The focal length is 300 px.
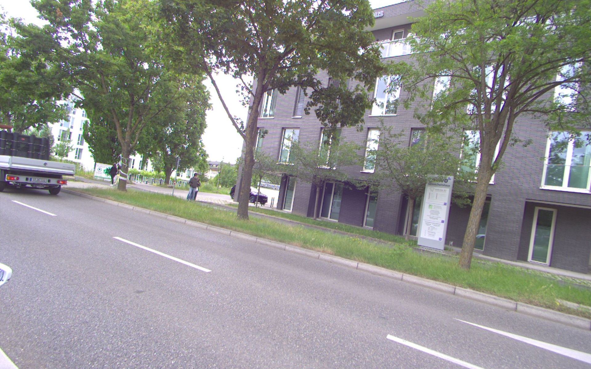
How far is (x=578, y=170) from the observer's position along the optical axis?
43.7 ft

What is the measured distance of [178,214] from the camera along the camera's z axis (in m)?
11.0

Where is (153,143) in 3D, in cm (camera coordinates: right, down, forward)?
(-1559, -514, 3312)

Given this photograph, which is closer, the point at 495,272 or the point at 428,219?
the point at 495,272

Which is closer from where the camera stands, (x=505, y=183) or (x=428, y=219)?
(x=428, y=219)

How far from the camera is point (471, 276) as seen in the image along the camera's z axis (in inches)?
259

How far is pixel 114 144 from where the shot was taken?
28.5 metres

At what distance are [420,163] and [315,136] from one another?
9.05 metres

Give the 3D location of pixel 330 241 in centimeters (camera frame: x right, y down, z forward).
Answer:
(105, 147, 950)

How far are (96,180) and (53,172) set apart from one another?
59.6 ft

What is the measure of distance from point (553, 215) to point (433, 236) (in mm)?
10528

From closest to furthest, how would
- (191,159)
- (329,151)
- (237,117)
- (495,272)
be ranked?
1. (495,272)
2. (237,117)
3. (329,151)
4. (191,159)

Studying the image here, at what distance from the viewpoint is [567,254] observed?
46.5 ft

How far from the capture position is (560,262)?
1431 centimetres

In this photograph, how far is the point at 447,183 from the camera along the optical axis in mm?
12429

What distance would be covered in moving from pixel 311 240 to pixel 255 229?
1843mm

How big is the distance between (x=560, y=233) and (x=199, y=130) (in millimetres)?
31311

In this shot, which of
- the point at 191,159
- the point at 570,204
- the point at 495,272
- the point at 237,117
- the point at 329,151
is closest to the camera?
the point at 495,272

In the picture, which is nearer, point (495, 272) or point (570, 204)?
point (495, 272)

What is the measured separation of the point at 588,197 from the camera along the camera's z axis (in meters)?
12.9

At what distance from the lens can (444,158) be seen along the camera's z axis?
47.0 ft

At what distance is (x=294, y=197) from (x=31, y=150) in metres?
15.9

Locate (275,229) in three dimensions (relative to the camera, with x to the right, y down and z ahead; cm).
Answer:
(-68, 112, 956)
